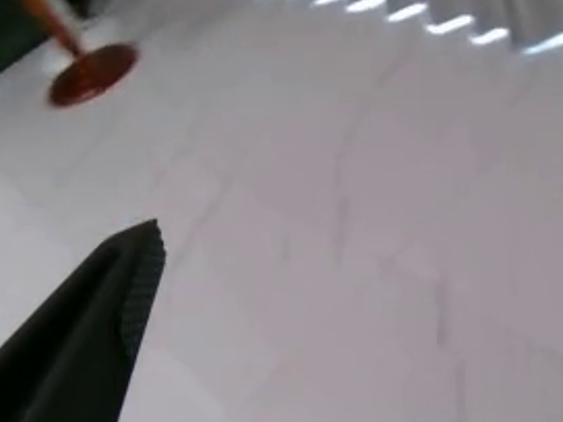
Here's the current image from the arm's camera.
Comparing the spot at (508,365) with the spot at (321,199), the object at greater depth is the spot at (321,199).
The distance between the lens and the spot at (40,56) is 3.2m.
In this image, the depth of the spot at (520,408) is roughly 1.1m.
